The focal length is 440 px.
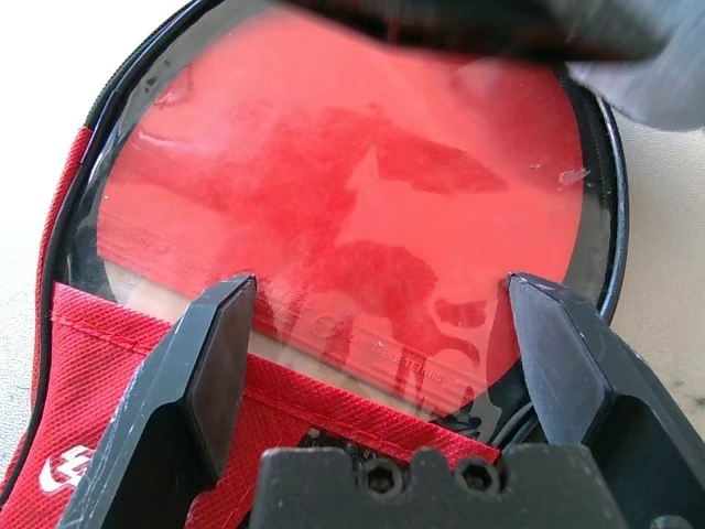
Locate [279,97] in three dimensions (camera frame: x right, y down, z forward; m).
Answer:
(-0.025, -0.063, 0.163)

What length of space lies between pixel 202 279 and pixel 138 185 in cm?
4.2

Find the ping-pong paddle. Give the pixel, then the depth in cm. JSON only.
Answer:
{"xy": [332, 187], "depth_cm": 15.3}

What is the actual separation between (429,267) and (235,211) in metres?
0.069

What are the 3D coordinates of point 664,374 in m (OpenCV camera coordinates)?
(0.095, 0.033, 0.128)

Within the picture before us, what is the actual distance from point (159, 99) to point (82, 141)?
3.0 cm

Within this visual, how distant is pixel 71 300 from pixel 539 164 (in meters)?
0.162

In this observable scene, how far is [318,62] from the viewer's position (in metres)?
0.167

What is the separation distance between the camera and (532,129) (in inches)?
6.36

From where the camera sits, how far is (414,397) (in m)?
0.128

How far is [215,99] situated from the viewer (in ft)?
0.528

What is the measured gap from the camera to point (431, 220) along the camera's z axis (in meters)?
0.149

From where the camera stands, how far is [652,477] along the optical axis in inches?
2.71

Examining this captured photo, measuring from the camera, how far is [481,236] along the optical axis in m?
0.147

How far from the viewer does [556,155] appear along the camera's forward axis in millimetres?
158
